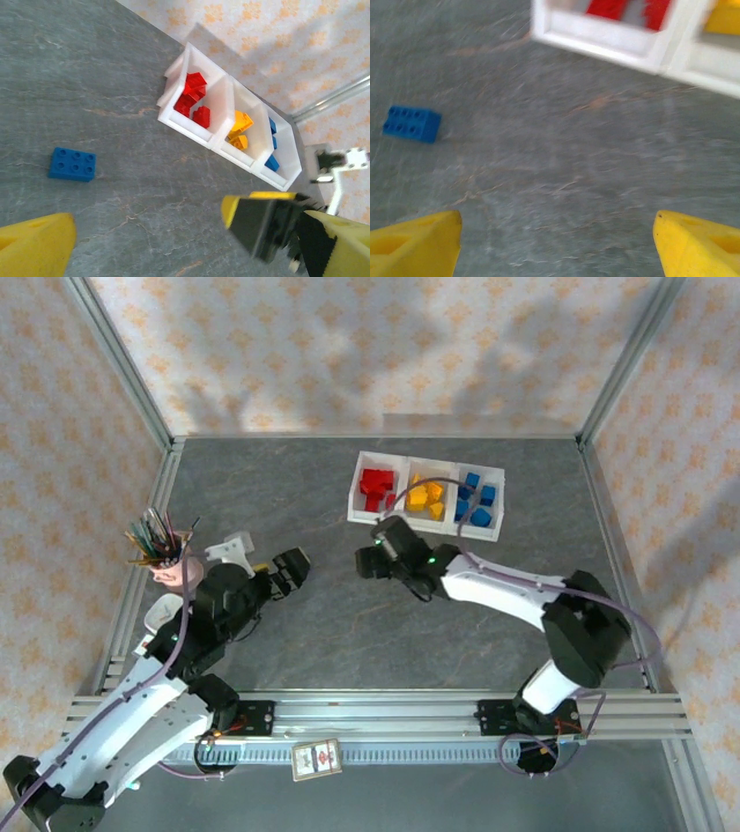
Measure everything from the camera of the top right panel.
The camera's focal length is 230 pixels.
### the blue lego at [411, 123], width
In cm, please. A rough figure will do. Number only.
3

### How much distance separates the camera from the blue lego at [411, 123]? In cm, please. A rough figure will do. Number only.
23

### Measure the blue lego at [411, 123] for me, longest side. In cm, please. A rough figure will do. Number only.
5

